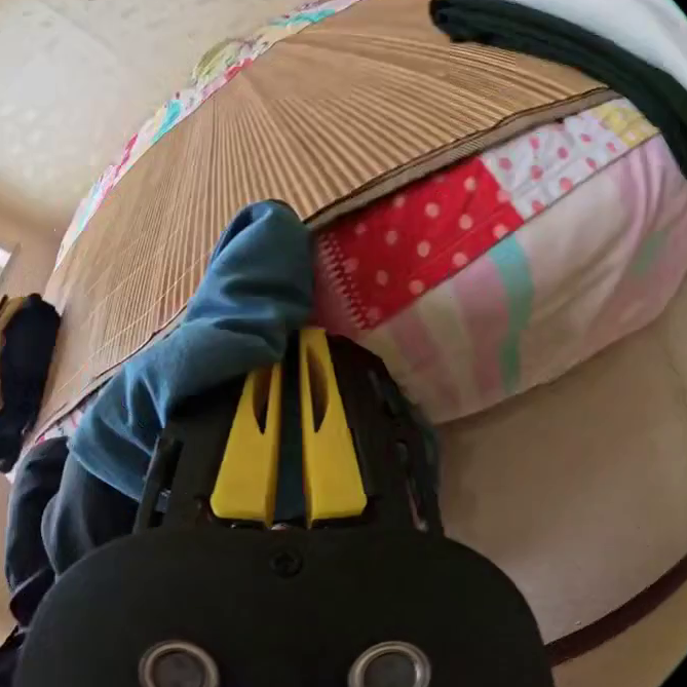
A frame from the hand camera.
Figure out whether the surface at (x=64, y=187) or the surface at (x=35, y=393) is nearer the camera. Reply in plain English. The nearer one is the surface at (x=35, y=393).
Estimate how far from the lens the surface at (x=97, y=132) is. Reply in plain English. It's roughly 853 mm from the lens.
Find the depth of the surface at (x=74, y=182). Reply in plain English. I'd estimate 988 mm.
